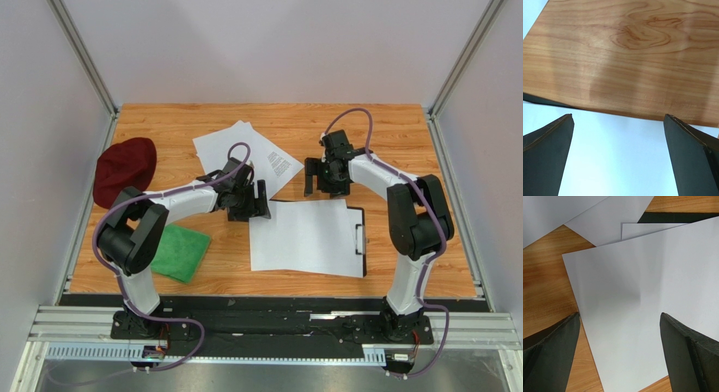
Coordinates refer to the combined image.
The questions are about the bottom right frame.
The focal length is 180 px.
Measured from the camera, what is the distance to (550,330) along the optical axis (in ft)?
0.324

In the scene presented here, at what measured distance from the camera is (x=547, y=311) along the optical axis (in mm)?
139

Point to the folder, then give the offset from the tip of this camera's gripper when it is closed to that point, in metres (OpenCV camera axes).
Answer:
(680, 217), offset (0.053, -0.087, 0.004)

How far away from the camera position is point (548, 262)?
0.404 ft

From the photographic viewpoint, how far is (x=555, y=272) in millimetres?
128

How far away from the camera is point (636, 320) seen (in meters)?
0.186

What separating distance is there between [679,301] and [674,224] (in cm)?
8.7

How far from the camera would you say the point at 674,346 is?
0.111 m

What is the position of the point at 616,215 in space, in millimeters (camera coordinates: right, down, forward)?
(-3, -57, 129)

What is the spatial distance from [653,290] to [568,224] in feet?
0.325

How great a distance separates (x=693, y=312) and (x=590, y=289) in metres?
0.143

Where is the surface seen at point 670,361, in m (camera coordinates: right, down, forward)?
(0.033, 0.045, 0.117)

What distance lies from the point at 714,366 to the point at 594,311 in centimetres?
11.0

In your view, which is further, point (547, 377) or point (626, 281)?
point (626, 281)

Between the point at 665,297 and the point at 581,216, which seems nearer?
the point at 581,216

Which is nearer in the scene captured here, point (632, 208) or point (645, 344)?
point (632, 208)

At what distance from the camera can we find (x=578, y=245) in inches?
4.99

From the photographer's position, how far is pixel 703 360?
0.074m
